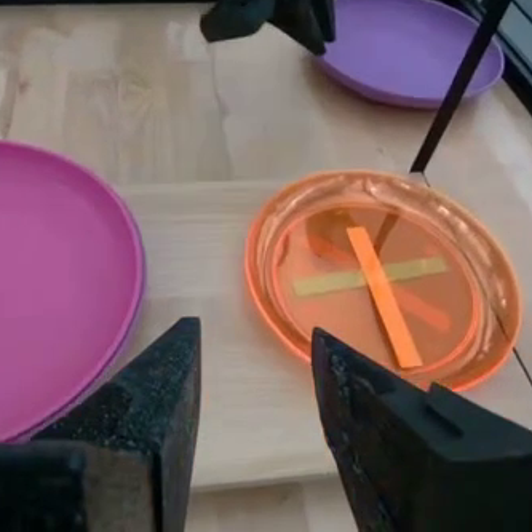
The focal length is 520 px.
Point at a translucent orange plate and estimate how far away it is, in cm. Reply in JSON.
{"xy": [436, 307], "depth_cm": 29.5}
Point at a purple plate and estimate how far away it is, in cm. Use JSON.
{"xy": [393, 58], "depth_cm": 51.4}
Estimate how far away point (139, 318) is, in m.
0.287
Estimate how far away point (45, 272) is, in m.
0.290
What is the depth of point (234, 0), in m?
0.374
